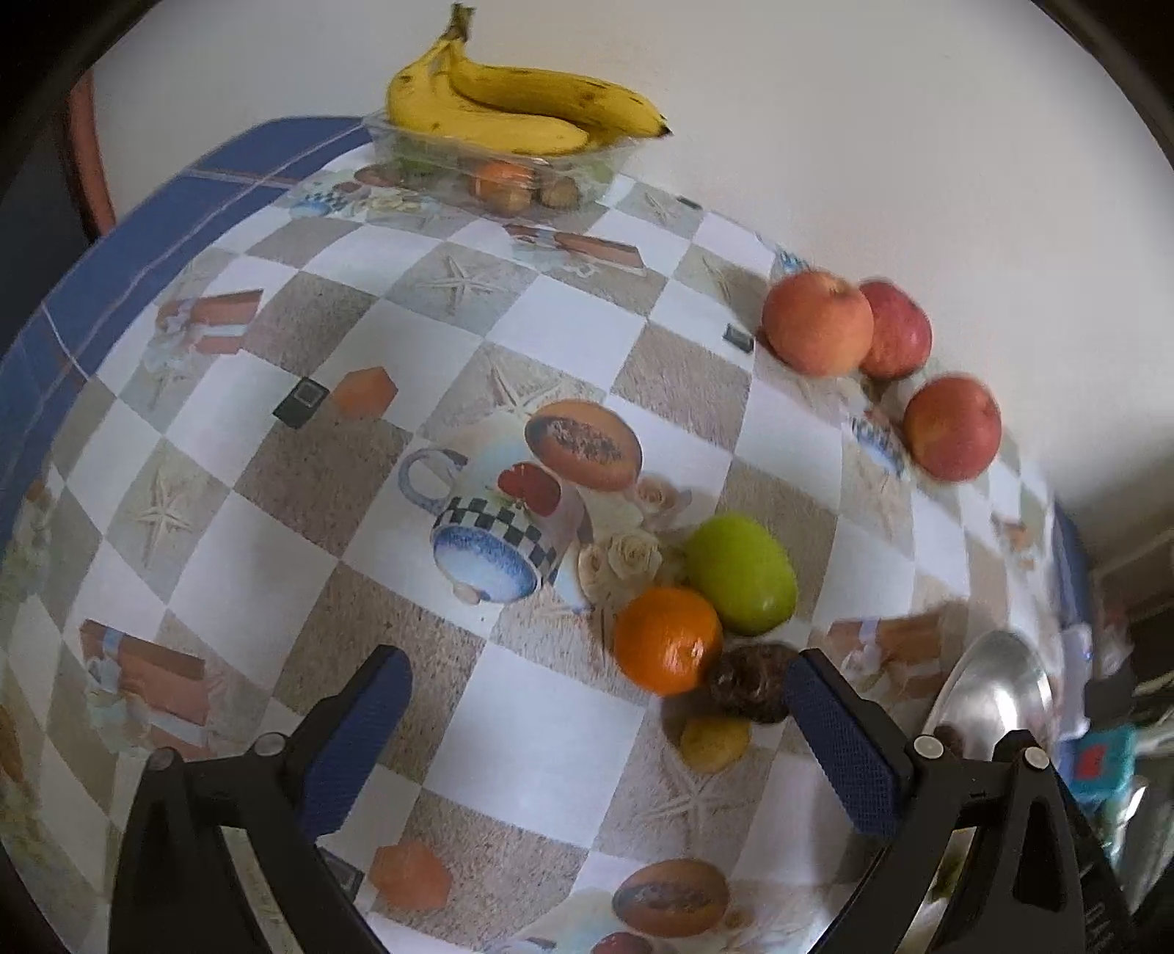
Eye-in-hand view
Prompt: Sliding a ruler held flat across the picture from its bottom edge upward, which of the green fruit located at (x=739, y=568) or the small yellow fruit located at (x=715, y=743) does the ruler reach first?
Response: The small yellow fruit

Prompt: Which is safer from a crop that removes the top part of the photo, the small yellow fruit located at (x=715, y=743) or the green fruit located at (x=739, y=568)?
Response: The small yellow fruit

